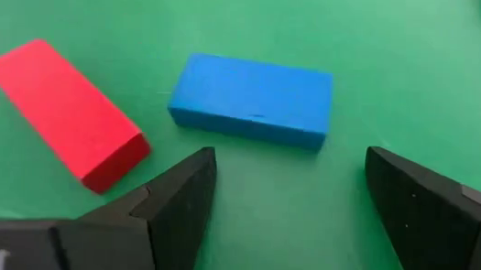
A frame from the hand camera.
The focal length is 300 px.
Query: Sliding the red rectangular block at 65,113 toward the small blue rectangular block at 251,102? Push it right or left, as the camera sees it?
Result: right
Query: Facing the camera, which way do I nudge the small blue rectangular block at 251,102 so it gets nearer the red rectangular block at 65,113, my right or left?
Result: right
